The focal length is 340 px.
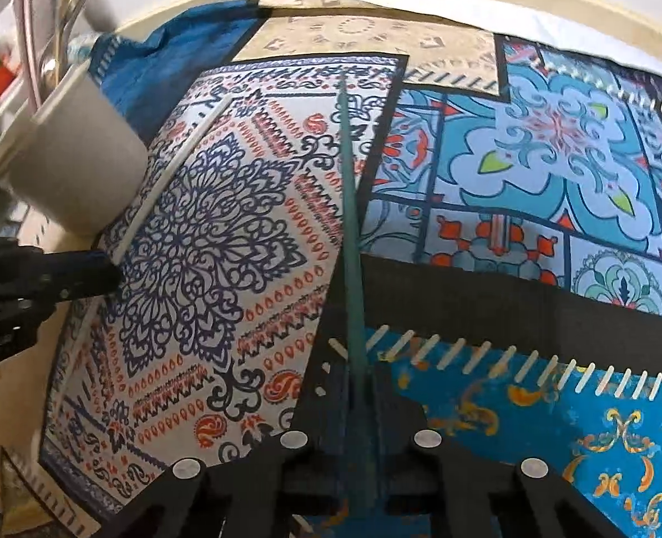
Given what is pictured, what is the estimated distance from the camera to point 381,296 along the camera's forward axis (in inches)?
5.39

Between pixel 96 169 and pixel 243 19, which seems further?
pixel 243 19

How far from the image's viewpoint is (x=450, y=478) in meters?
0.058

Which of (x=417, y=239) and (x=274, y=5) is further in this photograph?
(x=274, y=5)

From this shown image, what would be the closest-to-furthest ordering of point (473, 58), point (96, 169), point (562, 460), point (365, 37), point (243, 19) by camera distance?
point (562, 460), point (96, 169), point (473, 58), point (365, 37), point (243, 19)

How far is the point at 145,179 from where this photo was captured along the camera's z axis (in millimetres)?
204

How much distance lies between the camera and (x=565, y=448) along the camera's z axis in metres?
0.095

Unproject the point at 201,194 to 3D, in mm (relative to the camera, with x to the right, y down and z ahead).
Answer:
(-74, -43, 183)

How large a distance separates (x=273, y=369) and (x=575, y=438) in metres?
0.127

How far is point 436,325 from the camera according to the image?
0.418ft

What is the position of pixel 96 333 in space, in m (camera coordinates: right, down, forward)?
(-0.139, 0.035, 0.165)

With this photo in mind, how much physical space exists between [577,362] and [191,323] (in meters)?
0.171

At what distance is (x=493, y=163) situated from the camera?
5.90 inches

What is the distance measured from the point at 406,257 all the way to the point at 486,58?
0.164 m

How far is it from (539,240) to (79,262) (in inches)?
8.86

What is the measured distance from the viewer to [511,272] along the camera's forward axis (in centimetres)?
12.8

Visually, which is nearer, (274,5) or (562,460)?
(562,460)

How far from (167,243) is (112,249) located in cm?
5.0

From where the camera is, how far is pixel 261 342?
141 mm

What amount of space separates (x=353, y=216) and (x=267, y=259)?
0.043 metres

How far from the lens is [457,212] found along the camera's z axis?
0.471 feet

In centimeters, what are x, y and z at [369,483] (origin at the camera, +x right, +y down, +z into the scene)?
(1.3, 7.9, 10.8)

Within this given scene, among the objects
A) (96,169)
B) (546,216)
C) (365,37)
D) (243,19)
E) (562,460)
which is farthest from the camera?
(243,19)
